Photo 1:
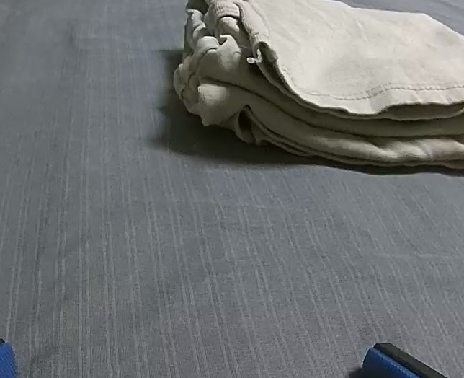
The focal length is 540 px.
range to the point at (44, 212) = 23.0cm
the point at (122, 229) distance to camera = 22.5cm
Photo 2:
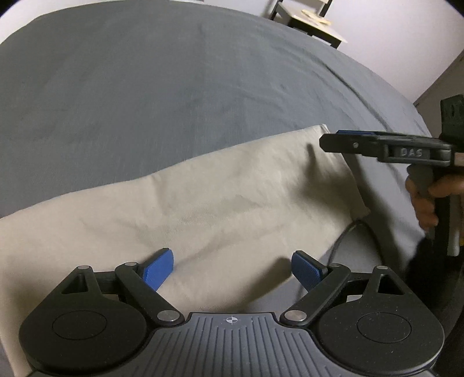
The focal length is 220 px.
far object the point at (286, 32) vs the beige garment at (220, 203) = The point at (286, 32)
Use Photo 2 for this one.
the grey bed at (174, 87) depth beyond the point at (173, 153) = 3.5cm
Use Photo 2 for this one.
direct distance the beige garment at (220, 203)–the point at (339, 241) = 12.5cm
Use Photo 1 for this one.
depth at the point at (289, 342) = 18.0cm
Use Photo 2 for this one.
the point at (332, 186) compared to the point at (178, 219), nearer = The point at (178, 219)
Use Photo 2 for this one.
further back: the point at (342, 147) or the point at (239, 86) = The point at (239, 86)
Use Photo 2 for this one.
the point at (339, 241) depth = 19.4cm
